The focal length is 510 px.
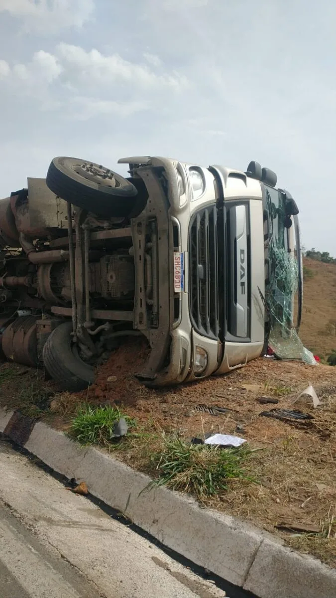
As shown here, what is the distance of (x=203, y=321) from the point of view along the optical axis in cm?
509

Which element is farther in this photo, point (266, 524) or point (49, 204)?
point (49, 204)

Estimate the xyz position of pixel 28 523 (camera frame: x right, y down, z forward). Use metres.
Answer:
(-0.84, 1.35, 3.09)

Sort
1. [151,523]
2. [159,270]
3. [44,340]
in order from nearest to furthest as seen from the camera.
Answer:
1. [151,523]
2. [159,270]
3. [44,340]

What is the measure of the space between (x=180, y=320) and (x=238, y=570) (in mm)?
2569

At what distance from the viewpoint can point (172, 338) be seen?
478cm

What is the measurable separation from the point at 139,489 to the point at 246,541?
0.93 metres

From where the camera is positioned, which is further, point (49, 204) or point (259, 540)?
point (49, 204)

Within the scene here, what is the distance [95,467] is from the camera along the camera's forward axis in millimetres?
3721

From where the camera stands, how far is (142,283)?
4.97 meters

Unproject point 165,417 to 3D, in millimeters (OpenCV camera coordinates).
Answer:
(-26, 1018, 4418)

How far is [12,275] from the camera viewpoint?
7898 millimetres

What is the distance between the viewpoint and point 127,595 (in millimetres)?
2383

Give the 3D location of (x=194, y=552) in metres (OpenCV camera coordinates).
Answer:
(0.14, 1.33, 2.70)

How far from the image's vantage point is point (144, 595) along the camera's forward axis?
2383 mm

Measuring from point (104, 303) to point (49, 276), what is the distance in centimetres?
100

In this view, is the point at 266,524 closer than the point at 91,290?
Yes

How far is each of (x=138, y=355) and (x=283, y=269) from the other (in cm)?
217

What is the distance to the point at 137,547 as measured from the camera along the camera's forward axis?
282cm

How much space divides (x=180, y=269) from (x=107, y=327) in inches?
45.4

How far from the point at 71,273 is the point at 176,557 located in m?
3.49

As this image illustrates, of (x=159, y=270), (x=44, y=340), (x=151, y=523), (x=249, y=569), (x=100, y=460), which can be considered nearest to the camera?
(x=249, y=569)

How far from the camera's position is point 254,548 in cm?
251
